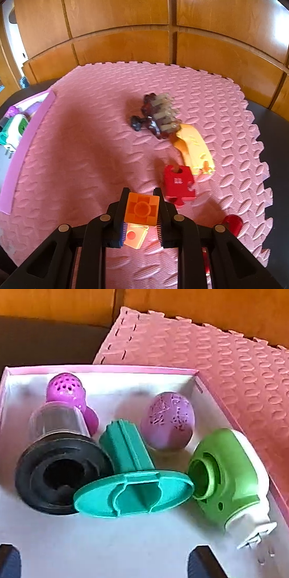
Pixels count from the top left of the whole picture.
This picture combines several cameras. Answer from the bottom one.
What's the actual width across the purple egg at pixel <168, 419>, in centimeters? About 4 centimeters.
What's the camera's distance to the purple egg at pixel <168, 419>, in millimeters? That's 241 millimeters.
